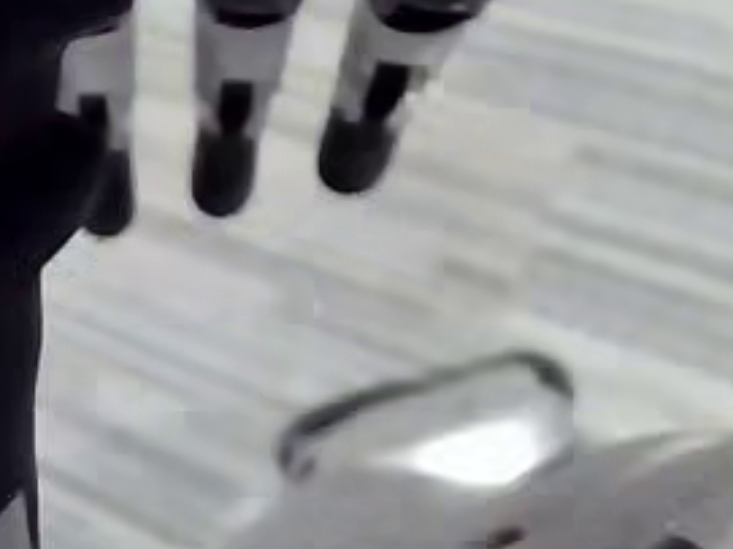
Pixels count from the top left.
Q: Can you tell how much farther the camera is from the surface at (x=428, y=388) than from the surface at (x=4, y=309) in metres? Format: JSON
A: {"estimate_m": 0.524}
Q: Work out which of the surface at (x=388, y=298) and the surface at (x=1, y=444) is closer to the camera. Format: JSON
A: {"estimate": "surface at (x=1, y=444)"}
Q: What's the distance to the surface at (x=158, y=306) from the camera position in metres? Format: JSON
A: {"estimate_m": 0.613}
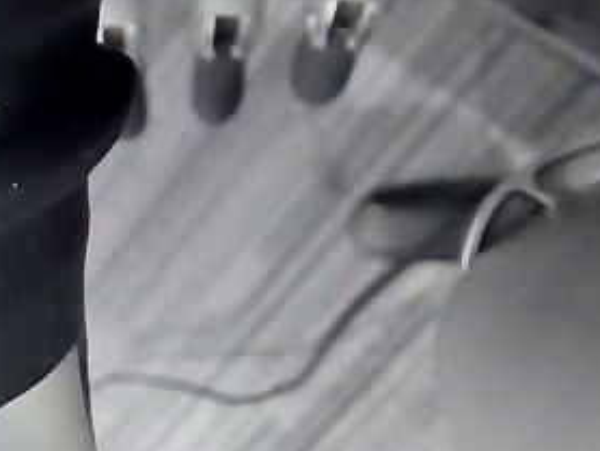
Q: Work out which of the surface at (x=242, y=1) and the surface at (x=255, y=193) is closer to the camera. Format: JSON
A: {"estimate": "surface at (x=242, y=1)"}
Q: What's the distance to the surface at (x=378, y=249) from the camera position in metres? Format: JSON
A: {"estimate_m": 0.631}
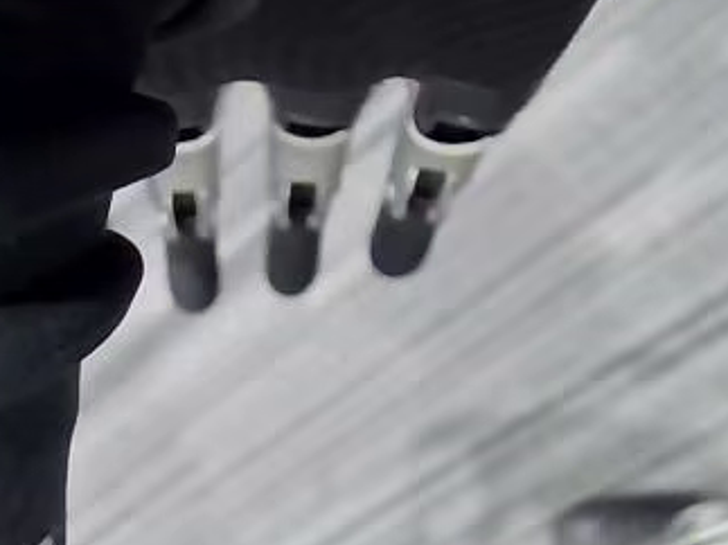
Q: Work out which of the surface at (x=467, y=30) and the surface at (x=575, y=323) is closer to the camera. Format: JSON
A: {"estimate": "surface at (x=467, y=30)"}
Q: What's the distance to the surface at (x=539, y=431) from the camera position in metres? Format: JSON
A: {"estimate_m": 0.541}
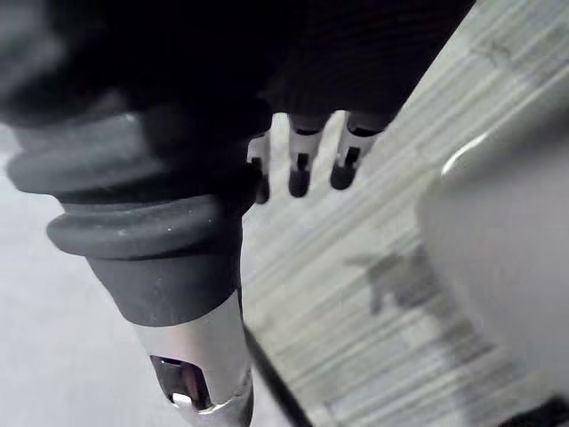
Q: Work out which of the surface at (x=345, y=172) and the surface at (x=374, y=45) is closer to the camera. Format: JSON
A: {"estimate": "surface at (x=374, y=45)"}
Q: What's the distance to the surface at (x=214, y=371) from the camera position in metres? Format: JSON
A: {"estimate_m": 0.085}
